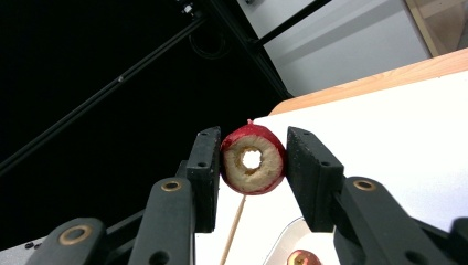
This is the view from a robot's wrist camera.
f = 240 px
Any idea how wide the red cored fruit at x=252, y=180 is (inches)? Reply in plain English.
The red cored fruit at x=252, y=180 is approximately 1.0 inches in width.
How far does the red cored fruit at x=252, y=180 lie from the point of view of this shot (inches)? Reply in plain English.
The z-distance from the camera to the red cored fruit at x=252, y=180 is 3.5 inches.
